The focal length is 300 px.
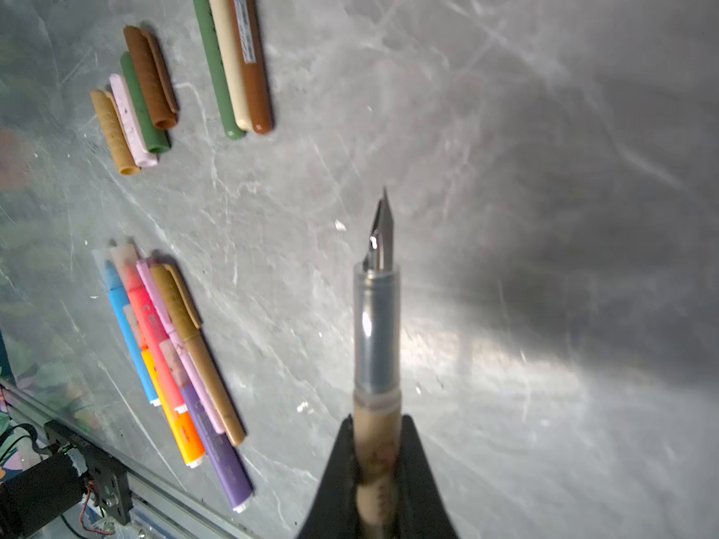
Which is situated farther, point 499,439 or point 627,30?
point 499,439

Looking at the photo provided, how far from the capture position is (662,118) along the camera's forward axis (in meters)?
0.089

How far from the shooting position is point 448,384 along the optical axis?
5.64 inches

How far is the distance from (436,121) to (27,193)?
453 millimetres

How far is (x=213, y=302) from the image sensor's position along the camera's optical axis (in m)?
0.219

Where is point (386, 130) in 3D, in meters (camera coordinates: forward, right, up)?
(0.133, 0.013, 0.058)

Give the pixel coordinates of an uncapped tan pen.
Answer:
(377, 327)

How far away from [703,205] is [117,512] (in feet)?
1.800

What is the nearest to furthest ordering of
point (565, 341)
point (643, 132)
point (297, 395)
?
point (643, 132)
point (565, 341)
point (297, 395)

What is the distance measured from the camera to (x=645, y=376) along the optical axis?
0.344 feet

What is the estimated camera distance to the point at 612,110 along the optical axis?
0.310 ft

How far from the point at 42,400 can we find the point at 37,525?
0.179m

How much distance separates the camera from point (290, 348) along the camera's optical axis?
190 mm

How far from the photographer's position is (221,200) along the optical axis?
0.636 ft

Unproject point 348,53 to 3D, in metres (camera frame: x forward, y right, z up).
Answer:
(0.134, -0.005, 0.092)

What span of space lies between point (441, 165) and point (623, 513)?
149 millimetres

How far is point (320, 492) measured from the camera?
6.7cm

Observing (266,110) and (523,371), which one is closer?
(523,371)
